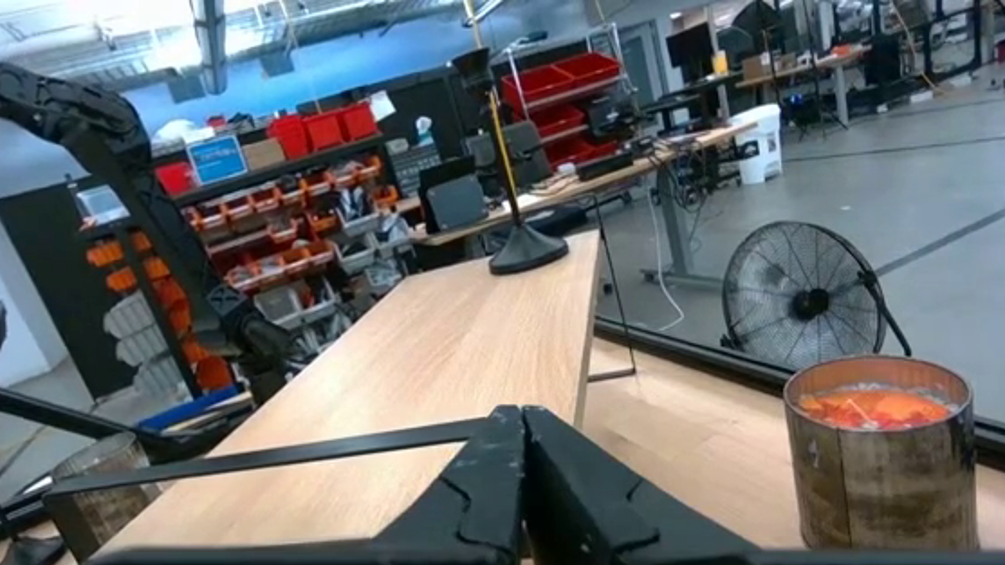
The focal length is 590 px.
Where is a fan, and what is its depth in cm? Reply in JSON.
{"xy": [807, 314], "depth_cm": 175.9}
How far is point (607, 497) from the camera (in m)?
0.069
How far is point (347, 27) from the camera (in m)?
4.310
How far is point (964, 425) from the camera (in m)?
0.259
